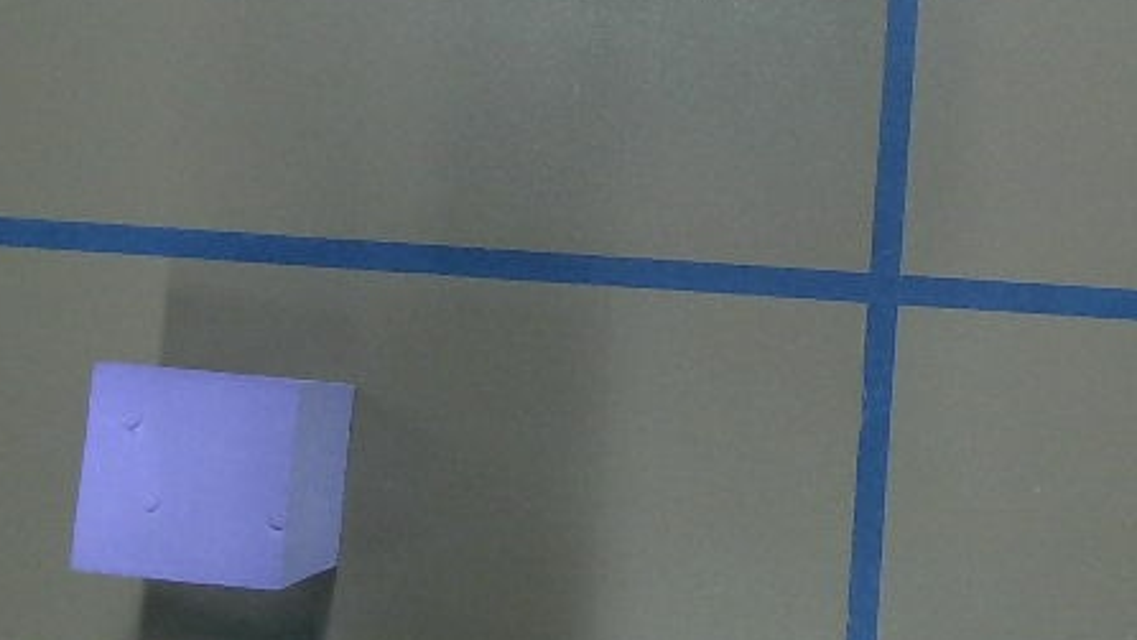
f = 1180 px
width of the purple block in scene: 0.078 m
the purple block distance to camera: 0.335 m
